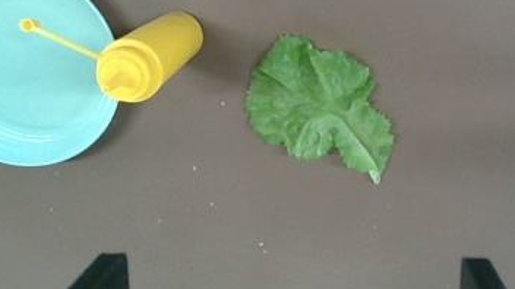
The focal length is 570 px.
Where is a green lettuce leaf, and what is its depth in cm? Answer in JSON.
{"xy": [309, 107], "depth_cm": 54.8}
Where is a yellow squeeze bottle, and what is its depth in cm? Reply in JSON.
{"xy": [136, 63], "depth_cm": 39.5}
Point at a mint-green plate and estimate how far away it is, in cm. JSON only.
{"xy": [19, 98], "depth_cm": 55.4}
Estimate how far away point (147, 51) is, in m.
0.41
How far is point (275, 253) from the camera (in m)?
0.60
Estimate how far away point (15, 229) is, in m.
0.59
